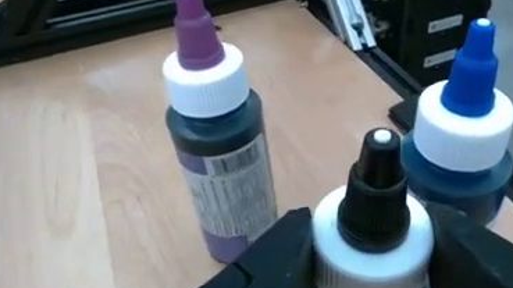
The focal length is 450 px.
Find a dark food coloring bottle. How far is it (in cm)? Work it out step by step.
Location: (213, 114)
Opposite edges: (171, 134), (260, 105)
Size in the image = sqrt((260 - 171)**2 + (134 - 105)**2) = 94 px
Real size ~ 3.2 cm
Depth = focal length * real size / size in the image = 450 * 3.2 / 94 = 15.3 cm
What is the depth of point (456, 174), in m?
0.129
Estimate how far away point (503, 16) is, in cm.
216.0
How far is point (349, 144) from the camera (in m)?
0.258
